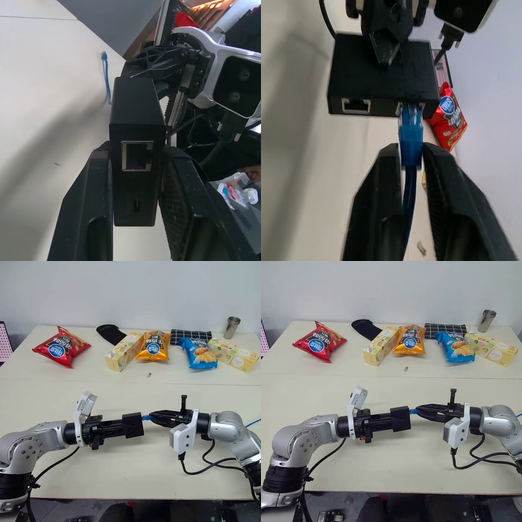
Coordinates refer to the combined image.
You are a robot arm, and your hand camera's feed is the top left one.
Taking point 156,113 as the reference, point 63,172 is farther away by 12.1 cm.
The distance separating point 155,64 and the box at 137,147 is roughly 8.7 cm.
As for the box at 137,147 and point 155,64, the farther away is point 155,64.
